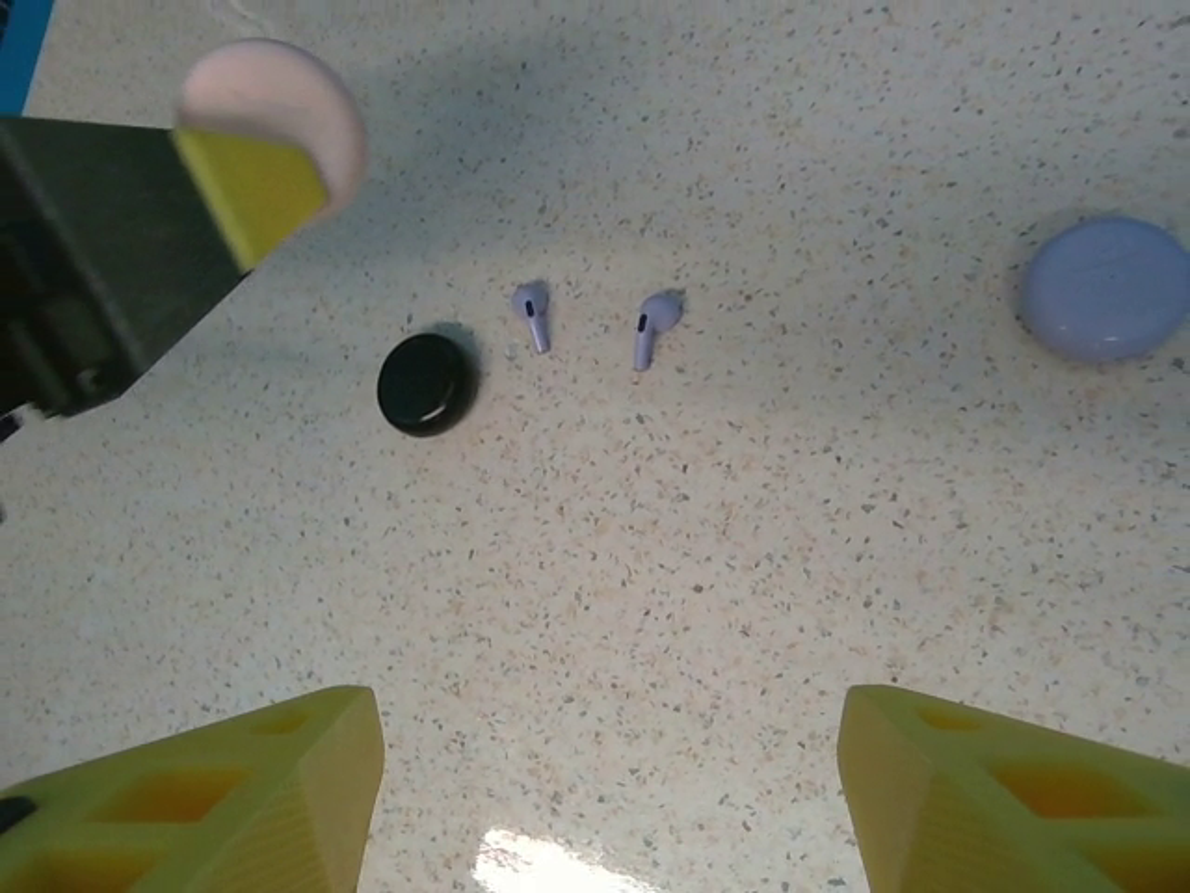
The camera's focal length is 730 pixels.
In the camera view, which way is the black case at <426, 382> from the lavender case at <1105, 287>: left or right? -> left
Getting the pink case at <279, 112> to the lavender case at <1105, 287> means moving it which way on screen, right or left? -> right
Against the black case at <426, 382>, is the pink case at <279, 112> nearer to or farther from the camera? Reply closer or farther. -> closer
Is the black case at <426, 382> narrow enough to fit between fingers with a 0.78 inches opening? -> no
